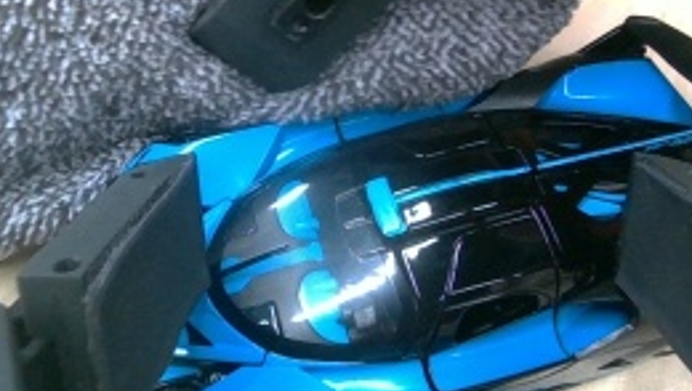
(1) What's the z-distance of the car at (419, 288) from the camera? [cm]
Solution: 9.5 cm.
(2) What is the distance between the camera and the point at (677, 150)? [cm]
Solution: 10.4 cm.
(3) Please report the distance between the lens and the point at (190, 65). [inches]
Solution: 4.3 in.
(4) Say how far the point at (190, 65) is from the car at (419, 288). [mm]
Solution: 60 mm.
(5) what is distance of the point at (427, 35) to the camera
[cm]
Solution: 11.4 cm.
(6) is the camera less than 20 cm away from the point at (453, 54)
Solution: Yes.
